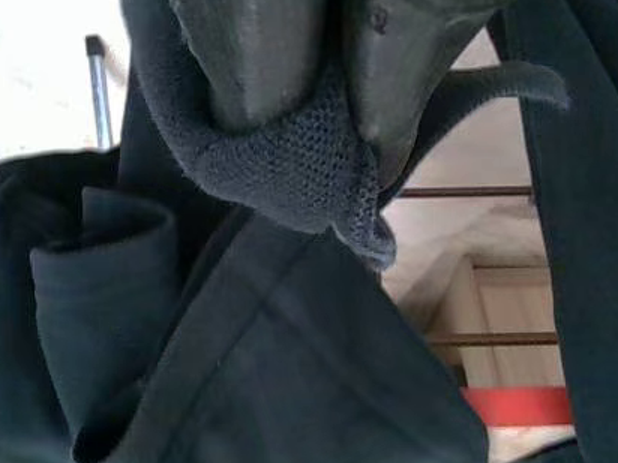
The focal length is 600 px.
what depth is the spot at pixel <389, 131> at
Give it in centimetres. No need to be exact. 7
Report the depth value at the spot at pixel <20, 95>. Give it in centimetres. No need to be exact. 99
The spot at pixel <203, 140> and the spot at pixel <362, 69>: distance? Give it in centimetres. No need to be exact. 2
